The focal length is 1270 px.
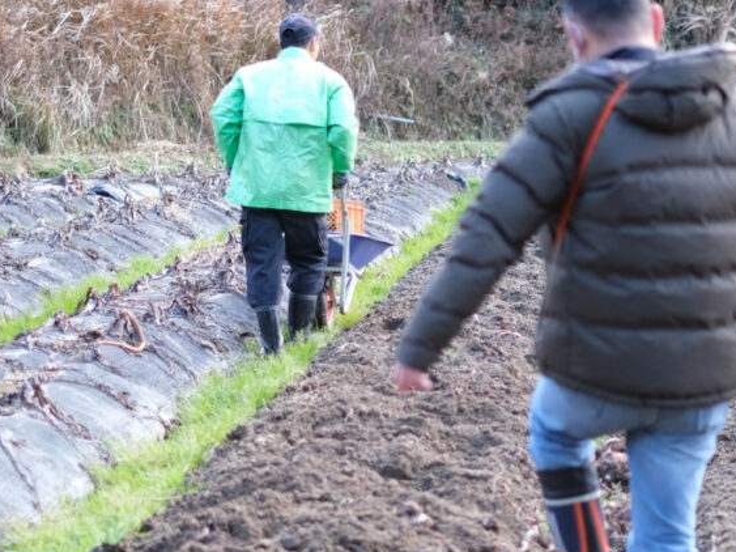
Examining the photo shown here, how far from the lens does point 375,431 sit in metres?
5.37

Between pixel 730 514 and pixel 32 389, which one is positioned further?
pixel 32 389

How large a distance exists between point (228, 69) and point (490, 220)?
609 inches

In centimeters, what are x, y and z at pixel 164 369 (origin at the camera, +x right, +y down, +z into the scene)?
(-103, 47, 649)

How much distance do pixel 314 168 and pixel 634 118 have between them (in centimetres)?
424

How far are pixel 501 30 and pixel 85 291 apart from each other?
59.1 ft

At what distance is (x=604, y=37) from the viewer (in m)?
3.04

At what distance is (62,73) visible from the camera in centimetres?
1606

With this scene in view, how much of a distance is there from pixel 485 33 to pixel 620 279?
22.9 m

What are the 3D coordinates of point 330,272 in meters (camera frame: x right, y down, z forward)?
(-0.23, -0.02, 7.70)

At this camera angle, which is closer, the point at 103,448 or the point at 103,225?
the point at 103,448

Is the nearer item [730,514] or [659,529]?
[659,529]

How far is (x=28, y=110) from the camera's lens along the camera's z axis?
50.6ft

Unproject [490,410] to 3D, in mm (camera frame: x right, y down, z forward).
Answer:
(571, 622, 5859)

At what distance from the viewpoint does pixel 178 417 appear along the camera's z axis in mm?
6112

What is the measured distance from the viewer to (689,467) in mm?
3053

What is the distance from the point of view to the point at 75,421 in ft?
18.0

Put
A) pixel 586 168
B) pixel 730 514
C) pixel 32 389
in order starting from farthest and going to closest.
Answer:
1. pixel 32 389
2. pixel 730 514
3. pixel 586 168

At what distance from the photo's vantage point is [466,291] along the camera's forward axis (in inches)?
118

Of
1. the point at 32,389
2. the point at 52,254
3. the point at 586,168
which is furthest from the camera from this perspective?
the point at 52,254

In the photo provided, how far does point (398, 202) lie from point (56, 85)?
18.2ft

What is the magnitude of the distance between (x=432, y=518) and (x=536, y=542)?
41cm

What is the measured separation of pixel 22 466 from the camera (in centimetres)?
498
